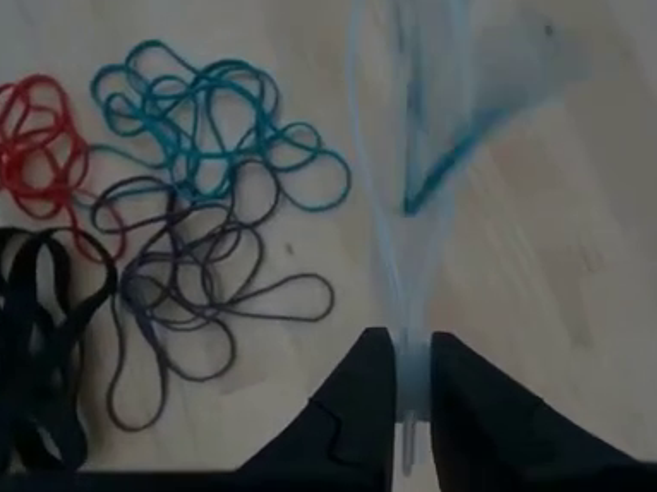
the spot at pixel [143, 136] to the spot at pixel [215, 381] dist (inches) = 5.4
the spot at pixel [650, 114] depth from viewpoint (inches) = 10.7
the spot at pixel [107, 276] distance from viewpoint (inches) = 11.3
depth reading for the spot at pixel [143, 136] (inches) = 12.1
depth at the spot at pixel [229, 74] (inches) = 12.0
